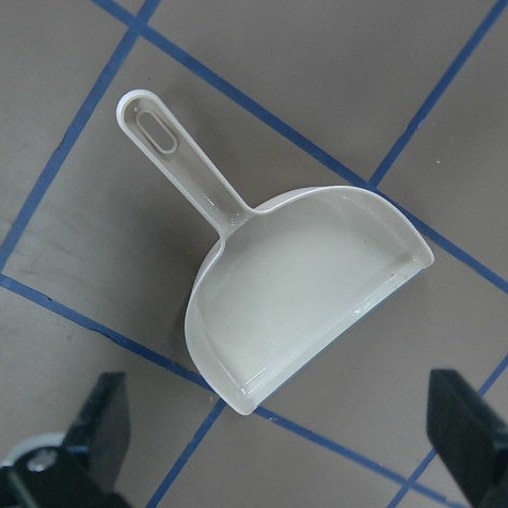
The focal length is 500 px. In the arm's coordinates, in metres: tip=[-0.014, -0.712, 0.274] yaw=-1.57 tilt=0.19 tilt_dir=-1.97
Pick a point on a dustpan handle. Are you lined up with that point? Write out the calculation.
Dustpan handle: at (145, 118)
Going straight down, the gripper lands at: (205, 209)
Gap right in the picture ≈ -0.045 m
Gap up in the picture ≈ 0.075 m
Picture right, in the arm's axes = (cos(yaw), sin(yaw)) = (cos(-1.57), sin(-1.57)) = (0.001, -1.000)
Picture up, in the arm's axes = (-sin(yaw), cos(yaw)) = (1.000, 0.001)
Move = gap right × picture right + gap up × picture up = -0.045 × (0.001, -1.000) + 0.075 × (1.000, 0.001) = (0.075, 0.045) m
Target = tip + move = (-0.014, -0.712) + (0.075, 0.045) = (0.061, -0.667) m
Length of the move = √(0.075² + 0.045²) = 0.087 m
Lined up (within 0.02 m)? 0.087 ≥ 0.02, so no
